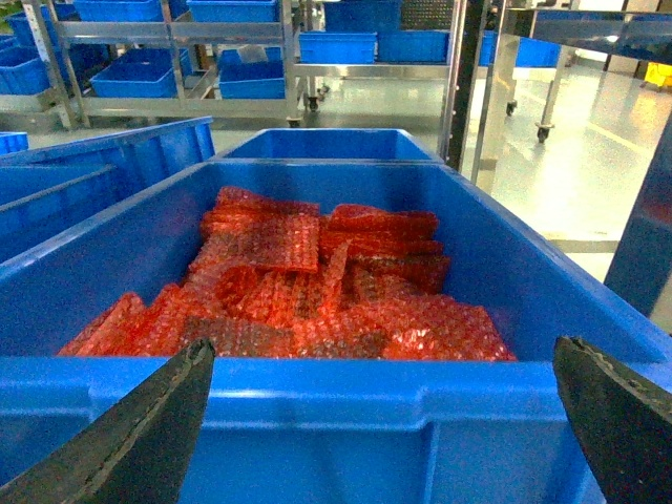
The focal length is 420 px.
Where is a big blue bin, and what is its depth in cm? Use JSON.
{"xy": [271, 144], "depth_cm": 100.8}
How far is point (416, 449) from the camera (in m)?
0.175
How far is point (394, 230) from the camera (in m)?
0.525
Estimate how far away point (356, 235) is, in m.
0.516
